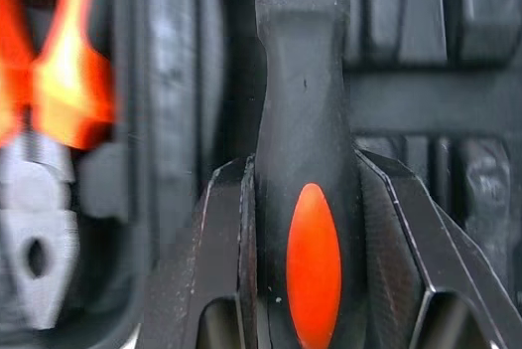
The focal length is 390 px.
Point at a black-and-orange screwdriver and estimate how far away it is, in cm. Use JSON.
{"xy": [310, 225], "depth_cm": 7.2}
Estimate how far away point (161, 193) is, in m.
0.102
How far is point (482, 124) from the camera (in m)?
0.117
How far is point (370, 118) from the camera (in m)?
0.121
